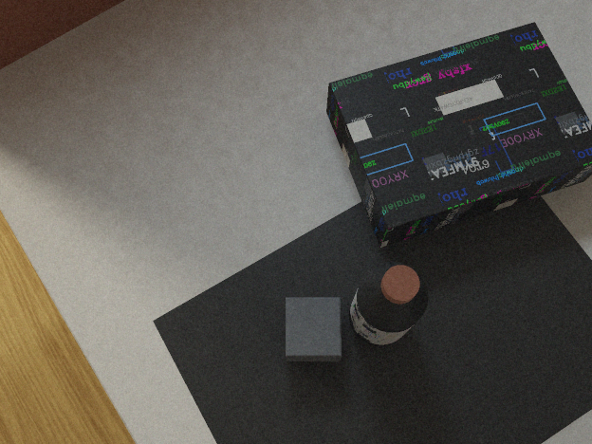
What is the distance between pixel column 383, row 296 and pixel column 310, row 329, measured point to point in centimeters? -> 11
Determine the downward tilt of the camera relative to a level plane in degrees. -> 70
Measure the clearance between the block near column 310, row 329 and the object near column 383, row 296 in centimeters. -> 1
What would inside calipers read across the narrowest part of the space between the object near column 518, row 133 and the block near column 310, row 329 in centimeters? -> 8
